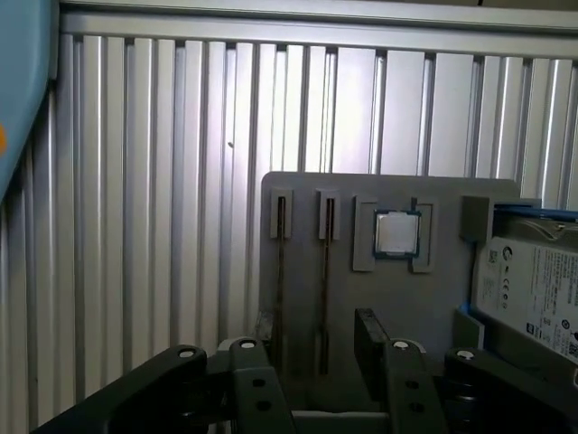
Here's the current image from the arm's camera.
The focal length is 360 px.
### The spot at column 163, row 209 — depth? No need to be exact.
about 11 inches

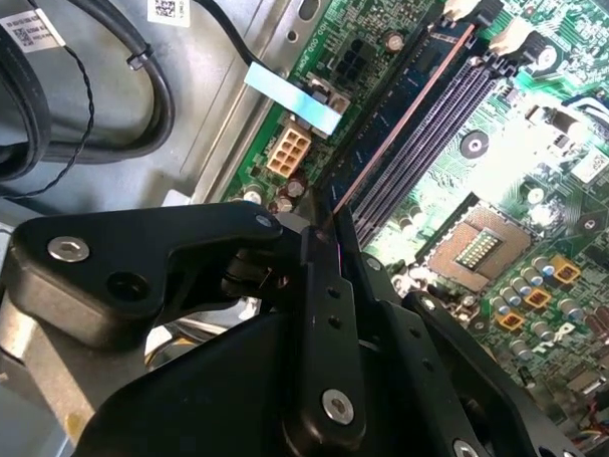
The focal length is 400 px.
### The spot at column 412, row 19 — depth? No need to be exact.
about 5 inches

